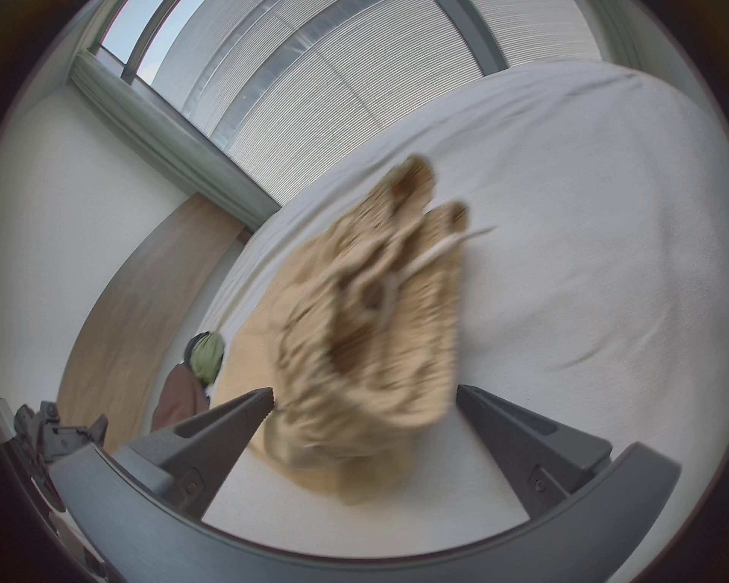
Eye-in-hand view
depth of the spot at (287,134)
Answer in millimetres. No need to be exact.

Close to 824 mm.

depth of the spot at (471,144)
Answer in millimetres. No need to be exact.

Close to 196 mm.

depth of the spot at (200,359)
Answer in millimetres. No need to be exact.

Close to 311 mm.

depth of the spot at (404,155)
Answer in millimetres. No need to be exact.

Close to 309 mm.

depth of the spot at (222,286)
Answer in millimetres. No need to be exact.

Close to 811 mm.

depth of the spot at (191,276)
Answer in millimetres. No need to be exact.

Close to 784 mm.

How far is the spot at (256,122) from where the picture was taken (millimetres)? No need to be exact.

Close to 757 mm.

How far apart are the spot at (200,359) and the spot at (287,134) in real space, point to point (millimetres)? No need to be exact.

About 1088 mm, straight-line.

